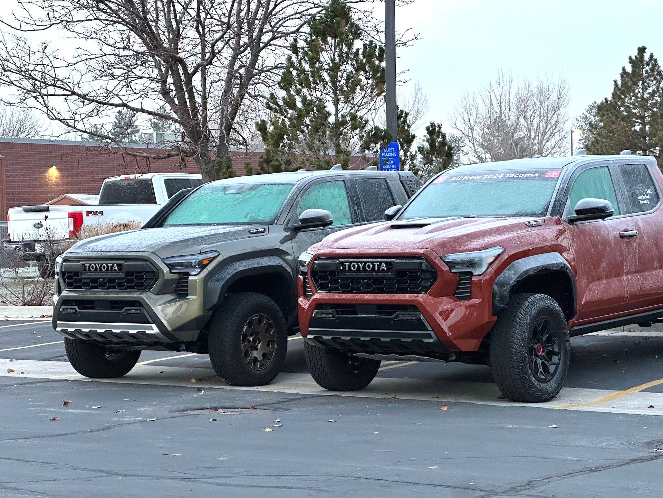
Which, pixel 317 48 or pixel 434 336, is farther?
pixel 317 48

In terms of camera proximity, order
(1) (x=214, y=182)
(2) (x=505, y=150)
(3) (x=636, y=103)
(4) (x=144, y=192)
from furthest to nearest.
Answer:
1. (2) (x=505, y=150)
2. (3) (x=636, y=103)
3. (4) (x=144, y=192)
4. (1) (x=214, y=182)

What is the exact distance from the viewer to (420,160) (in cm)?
1952

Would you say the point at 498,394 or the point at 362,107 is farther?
the point at 362,107

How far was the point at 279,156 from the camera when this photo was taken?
1712 centimetres

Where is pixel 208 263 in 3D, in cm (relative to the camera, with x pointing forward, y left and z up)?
(902, 108, -12)

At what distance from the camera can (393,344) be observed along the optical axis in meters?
7.91

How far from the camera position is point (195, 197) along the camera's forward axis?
428 inches

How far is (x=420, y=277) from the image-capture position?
7801 millimetres

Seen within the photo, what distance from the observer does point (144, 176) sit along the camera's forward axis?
21844mm

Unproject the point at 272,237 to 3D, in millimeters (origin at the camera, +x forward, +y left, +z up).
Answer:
(9648, 557, 112)

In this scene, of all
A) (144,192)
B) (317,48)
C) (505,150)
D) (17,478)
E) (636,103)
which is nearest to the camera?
(17,478)

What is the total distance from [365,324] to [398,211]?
73.9 inches

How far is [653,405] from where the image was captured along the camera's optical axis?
7879 mm

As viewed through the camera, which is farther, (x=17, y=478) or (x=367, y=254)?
(x=367, y=254)

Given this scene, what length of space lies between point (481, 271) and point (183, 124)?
1787 centimetres

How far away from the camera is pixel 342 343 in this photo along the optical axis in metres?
8.22

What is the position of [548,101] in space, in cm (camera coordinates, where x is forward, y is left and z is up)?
(6050, -1280, 867)

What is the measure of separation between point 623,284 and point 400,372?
242 centimetres

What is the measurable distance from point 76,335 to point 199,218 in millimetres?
1826

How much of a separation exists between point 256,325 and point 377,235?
5.37 feet

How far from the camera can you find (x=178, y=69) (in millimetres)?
25297

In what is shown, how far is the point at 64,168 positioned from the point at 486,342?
3494 cm
